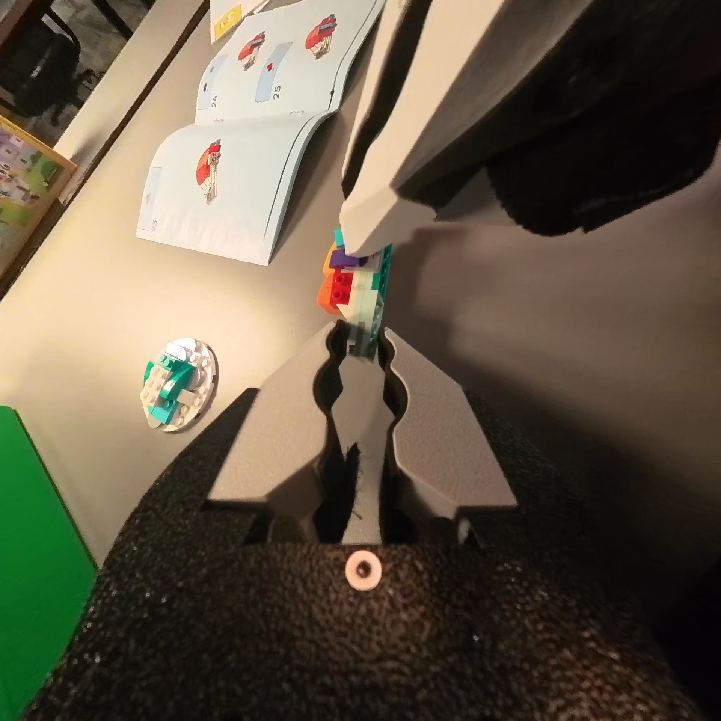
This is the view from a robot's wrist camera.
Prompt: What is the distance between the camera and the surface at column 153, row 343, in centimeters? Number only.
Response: 23.0

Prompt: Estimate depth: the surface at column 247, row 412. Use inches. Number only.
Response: 3.4

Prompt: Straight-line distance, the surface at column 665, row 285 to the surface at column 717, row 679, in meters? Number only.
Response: 0.122

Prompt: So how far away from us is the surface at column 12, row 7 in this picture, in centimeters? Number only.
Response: 123.9

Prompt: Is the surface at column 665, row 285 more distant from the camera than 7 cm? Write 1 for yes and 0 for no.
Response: 1

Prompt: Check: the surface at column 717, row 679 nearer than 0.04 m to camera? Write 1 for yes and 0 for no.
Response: 0

